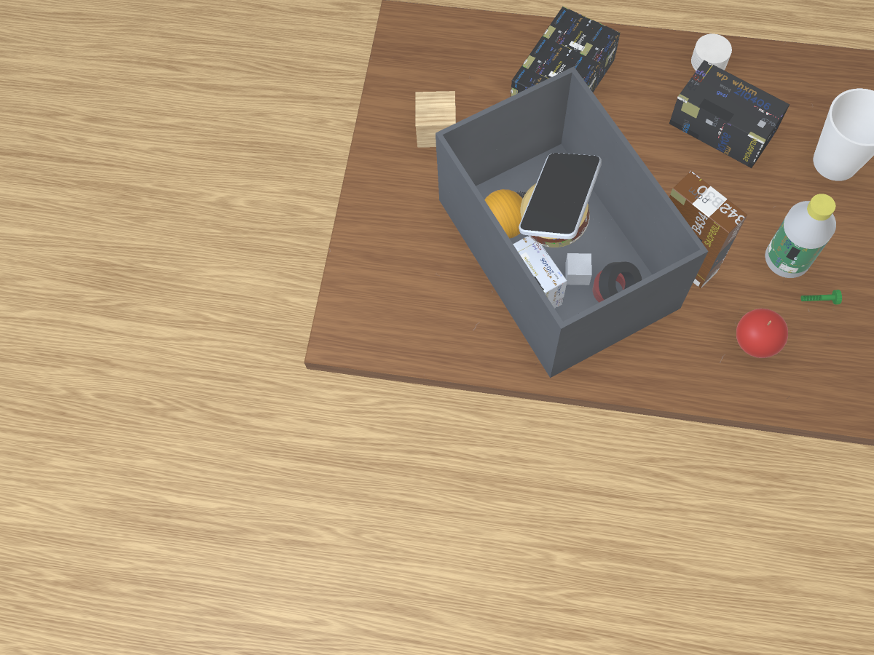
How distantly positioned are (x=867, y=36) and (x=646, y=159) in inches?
60.79

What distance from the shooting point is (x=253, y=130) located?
257.6 cm

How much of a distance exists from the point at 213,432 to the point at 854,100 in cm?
151.2

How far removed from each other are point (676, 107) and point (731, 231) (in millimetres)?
279

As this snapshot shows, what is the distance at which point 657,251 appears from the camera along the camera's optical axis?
1301 millimetres

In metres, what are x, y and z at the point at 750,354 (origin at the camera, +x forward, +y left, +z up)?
(1.287, -0.399, -0.035)

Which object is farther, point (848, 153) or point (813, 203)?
point (848, 153)

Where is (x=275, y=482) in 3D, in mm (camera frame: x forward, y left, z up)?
(2230, 356, -343)

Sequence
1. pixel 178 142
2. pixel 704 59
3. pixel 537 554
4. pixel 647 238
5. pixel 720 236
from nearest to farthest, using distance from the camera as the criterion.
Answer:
pixel 720 236
pixel 647 238
pixel 704 59
pixel 537 554
pixel 178 142

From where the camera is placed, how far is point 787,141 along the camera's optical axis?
1.428 m

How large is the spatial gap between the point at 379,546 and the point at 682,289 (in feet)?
3.707

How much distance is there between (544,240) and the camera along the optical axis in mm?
1265

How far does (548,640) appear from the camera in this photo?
2.087 m

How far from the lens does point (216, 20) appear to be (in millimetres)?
2710

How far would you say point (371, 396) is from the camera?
2298 millimetres

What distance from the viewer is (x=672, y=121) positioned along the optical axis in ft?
4.708

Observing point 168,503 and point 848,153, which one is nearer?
point 848,153
